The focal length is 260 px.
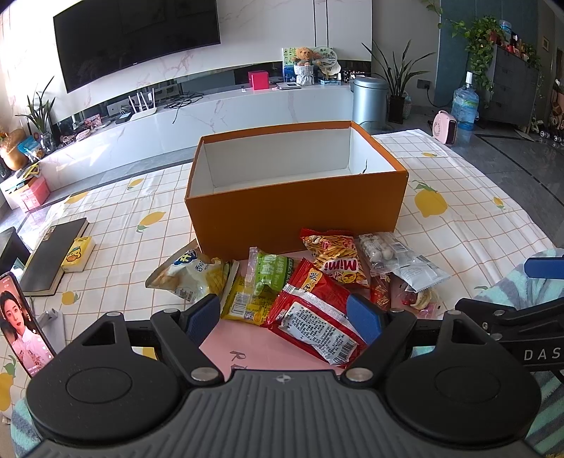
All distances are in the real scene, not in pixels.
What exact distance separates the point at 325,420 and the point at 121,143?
1930 mm

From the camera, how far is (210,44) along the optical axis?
134.3 centimetres

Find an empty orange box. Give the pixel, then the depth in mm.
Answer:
(296, 208), 326 mm

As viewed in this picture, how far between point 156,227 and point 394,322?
1.461 feet

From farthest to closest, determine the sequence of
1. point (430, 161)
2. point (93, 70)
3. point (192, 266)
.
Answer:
point (93, 70) > point (430, 161) > point (192, 266)

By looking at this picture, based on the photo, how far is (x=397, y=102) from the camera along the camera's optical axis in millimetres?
1797

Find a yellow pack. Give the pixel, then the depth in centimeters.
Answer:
(78, 254), 36.6 centimeters

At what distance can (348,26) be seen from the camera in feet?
4.900

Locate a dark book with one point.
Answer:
(53, 254)

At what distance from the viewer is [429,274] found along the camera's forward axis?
0.279 m

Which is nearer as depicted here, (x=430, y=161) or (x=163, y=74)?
(x=430, y=161)

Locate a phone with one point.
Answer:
(21, 324)

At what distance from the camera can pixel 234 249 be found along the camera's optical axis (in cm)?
35.6

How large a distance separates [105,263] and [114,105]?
1777mm

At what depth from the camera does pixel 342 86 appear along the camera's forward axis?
163.2cm

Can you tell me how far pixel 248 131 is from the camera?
448 mm

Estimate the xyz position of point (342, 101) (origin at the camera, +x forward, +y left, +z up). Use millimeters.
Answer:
(1693, -422, 962)

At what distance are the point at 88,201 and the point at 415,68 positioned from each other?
2512mm

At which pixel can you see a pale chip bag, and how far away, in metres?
(187, 275), 0.282 metres

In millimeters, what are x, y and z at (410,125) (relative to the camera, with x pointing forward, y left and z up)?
(1851, -1035, 896)

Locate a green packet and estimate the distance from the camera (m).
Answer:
[271, 271], 0.283 m

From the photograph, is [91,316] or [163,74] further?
[163,74]

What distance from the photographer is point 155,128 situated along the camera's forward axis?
1.490m
